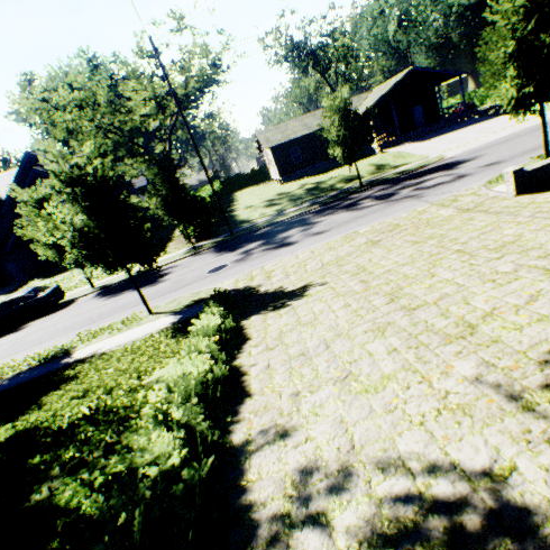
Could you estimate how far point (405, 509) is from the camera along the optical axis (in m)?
2.85

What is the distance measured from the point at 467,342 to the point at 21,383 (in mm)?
13181

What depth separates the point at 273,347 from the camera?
716 cm

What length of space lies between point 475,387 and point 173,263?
2159 cm

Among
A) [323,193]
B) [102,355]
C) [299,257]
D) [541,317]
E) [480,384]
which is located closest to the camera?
[480,384]

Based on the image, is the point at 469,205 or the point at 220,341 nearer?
the point at 220,341

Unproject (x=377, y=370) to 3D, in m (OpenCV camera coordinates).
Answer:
(1.45, 1.34, 4.91)

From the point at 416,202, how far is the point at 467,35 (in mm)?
86850

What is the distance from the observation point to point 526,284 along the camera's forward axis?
5567 millimetres

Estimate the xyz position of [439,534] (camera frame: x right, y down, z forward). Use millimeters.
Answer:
(1222, 1923, 2552)

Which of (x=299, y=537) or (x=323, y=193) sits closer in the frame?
(x=299, y=537)

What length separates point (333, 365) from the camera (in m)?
5.54

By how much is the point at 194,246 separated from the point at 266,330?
56.9 ft

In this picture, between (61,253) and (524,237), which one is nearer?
(524,237)

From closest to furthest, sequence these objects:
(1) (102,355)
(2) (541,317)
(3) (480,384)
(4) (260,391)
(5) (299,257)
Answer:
(3) (480,384) → (2) (541,317) → (4) (260,391) → (1) (102,355) → (5) (299,257)

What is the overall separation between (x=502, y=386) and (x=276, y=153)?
1555 inches

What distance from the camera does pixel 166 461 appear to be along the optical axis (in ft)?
12.4

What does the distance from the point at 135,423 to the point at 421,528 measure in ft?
15.4

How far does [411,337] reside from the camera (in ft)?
17.8

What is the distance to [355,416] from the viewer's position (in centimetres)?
418

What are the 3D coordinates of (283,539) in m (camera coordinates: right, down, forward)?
(0.08, 2.26, 3.06)

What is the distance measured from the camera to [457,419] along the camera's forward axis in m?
3.51

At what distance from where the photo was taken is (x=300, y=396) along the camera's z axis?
199 inches
